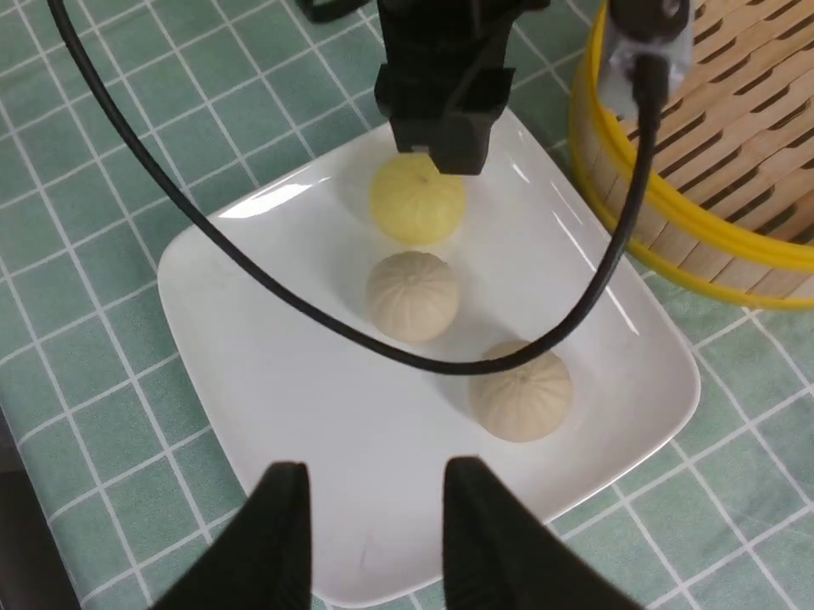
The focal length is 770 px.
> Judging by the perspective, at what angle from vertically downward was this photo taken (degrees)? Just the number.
22
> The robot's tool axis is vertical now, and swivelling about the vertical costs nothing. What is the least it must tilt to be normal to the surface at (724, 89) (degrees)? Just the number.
2
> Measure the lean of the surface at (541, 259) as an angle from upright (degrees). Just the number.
84
